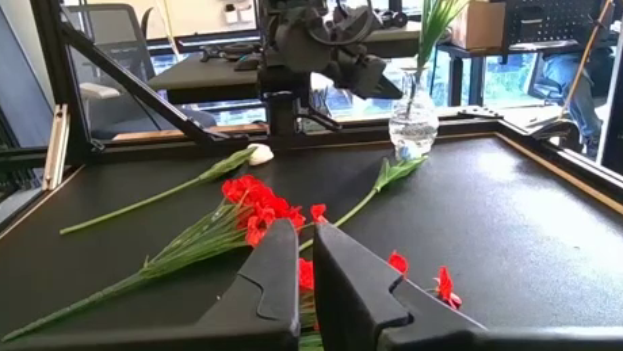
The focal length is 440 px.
Query: Give the depth of the point at 16,138 relative to the camera.
Result: 8.3 feet
Query: So how far away from us is the point at 25,121 in this picture?
Result: 8.7 feet
Query: Check if the point at 615,37 is closer to camera than the point at 114,166. Write 1 for yes and 0 for no.
Result: 0
Query: Find the distance between the point at 565,209 and the camera.
Result: 1.7 feet
